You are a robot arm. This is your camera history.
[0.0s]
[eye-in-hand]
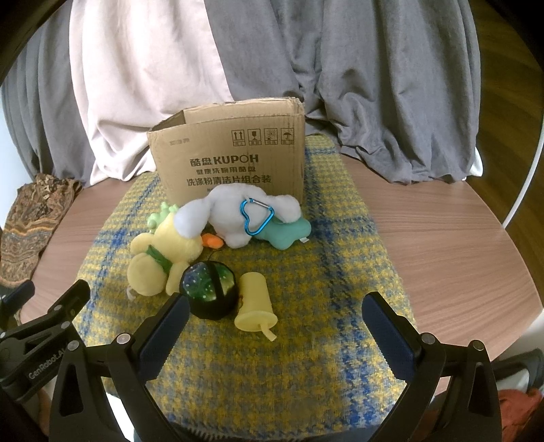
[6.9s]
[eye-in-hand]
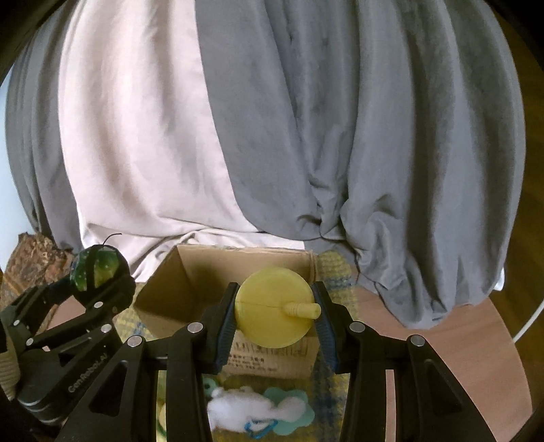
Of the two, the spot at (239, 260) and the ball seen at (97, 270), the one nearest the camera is the ball seen at (97, 270).
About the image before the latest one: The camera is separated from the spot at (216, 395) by 15.4 cm.
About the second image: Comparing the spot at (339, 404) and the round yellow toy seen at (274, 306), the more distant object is the spot at (339, 404).
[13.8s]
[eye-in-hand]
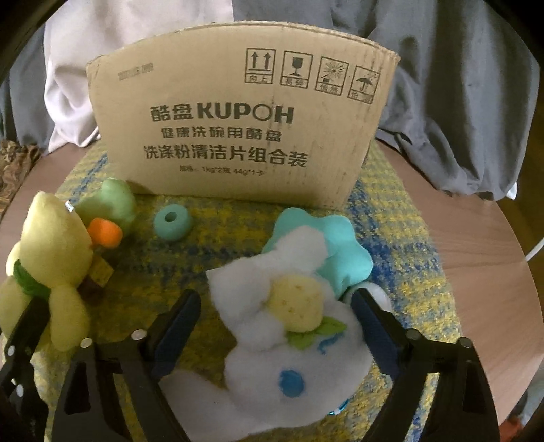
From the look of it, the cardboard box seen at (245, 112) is 12.1 cm from the camera.
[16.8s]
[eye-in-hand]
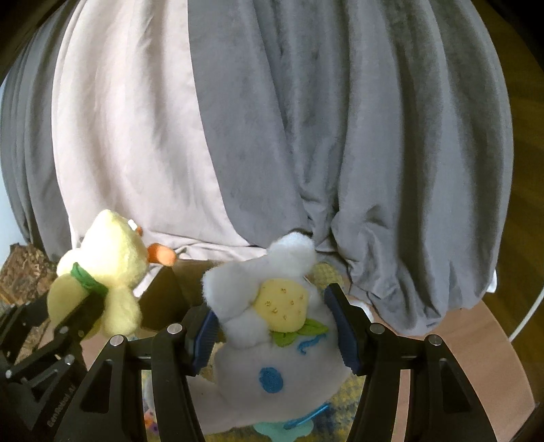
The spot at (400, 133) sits 34.0 cm from the camera.
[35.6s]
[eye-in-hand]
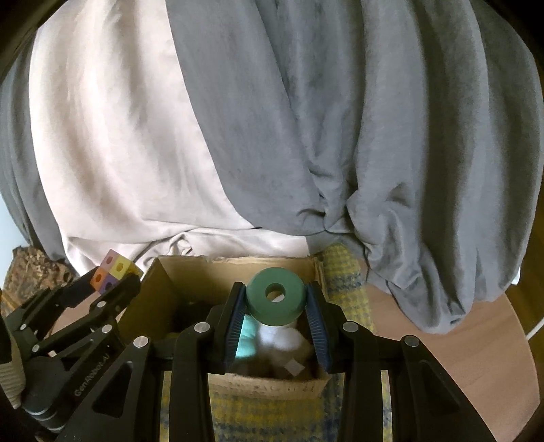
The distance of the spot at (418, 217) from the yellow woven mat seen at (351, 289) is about 20.1 cm.
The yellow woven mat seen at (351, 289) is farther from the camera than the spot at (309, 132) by 10.1 cm.
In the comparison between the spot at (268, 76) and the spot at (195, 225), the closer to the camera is the spot at (268, 76).
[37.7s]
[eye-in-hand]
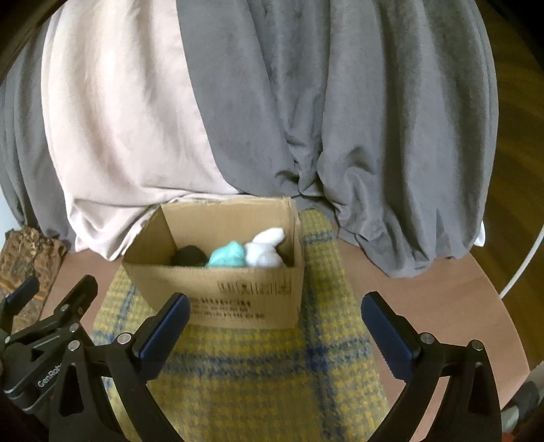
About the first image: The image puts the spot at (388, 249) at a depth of 27.5 cm.
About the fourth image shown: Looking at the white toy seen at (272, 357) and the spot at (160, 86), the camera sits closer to the white toy seen at (272, 357).
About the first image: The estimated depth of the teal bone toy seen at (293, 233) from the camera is 27.4 cm.
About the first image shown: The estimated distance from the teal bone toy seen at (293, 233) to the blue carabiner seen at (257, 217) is 5.9 cm.
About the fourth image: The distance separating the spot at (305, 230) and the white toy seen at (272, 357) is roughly 36.2 cm.
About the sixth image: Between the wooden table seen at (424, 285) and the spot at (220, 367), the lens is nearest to the spot at (220, 367).
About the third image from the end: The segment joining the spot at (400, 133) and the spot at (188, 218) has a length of 48.5 cm.
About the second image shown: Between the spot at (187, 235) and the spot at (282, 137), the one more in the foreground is the spot at (282, 137).
